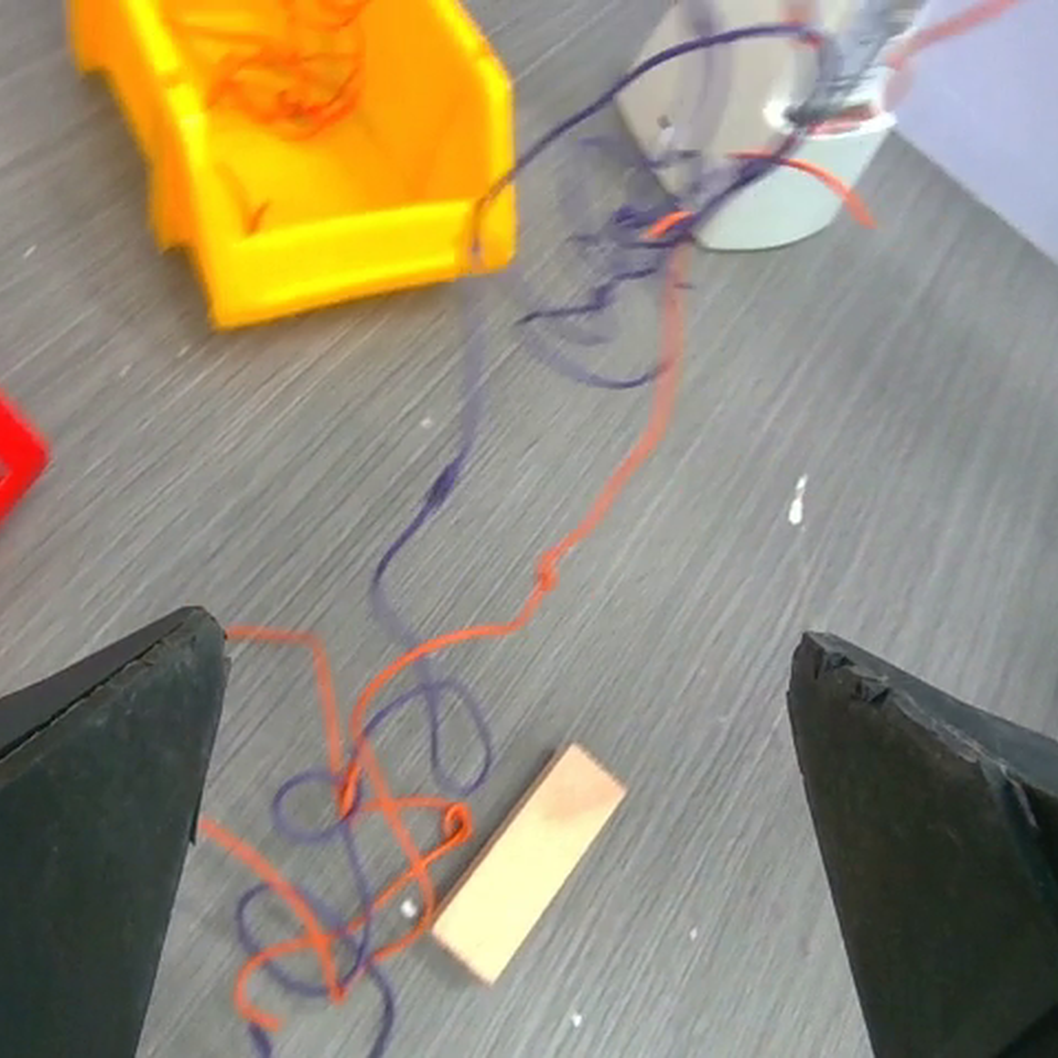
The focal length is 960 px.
(1) Would you mind estimating how wide the small wooden block is? (Unit: cm) Digits only.
Solution: 3
(2) how long is the small wooden block
(Unit: cm) Digits only.
Solution: 8
(3) Guess how far the small wooden block is from the lens. (Unit: cm) Digits only.
Solution: 29
